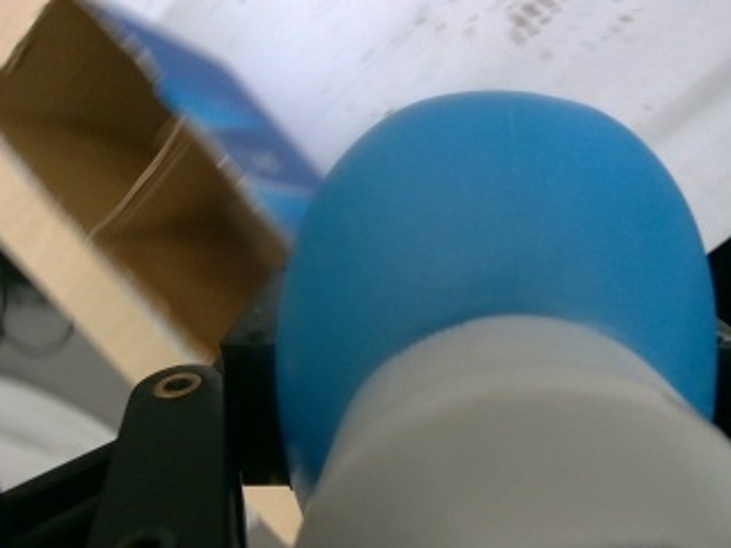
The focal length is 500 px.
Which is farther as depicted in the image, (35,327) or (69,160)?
(35,327)

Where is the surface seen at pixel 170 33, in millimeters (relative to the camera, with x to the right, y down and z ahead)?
(-169, -210, 447)

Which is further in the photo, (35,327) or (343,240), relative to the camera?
(35,327)

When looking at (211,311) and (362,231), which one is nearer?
(362,231)

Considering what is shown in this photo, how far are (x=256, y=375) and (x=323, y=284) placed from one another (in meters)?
0.025

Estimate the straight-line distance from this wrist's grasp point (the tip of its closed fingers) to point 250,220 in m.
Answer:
0.370

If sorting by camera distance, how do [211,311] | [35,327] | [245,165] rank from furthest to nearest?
[35,327], [211,311], [245,165]

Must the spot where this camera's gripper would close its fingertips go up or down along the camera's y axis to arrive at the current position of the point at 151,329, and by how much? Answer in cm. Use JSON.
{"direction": "down", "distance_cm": 4.9}

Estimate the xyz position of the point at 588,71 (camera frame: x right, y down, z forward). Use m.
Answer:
(0.175, -0.159, 0.373)

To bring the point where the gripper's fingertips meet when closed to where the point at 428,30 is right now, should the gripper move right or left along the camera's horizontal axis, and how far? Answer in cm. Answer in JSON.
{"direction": "right", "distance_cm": 3.1}

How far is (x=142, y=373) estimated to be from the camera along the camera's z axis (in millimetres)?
532

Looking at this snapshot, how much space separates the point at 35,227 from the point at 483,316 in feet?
1.891

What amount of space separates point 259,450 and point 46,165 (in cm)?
31.5

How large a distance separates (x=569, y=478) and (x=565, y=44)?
0.407 metres

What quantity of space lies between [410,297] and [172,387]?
4.5 cm

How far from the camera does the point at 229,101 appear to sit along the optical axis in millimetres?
371

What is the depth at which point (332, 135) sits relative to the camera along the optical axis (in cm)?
43.0

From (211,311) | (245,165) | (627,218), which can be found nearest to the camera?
(627,218)

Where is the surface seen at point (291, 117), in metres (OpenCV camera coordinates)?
(-0.063, -0.135, 0.436)

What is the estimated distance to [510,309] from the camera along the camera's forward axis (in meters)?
0.072

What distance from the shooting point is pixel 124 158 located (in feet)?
1.361

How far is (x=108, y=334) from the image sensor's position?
534mm

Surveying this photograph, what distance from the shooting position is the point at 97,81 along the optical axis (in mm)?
379

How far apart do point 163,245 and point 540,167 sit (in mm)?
332

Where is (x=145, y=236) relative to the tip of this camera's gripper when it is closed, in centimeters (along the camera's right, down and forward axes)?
(-16.8, -3.3, 23.8)

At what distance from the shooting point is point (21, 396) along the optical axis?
1.344m

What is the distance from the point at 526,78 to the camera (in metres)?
0.385
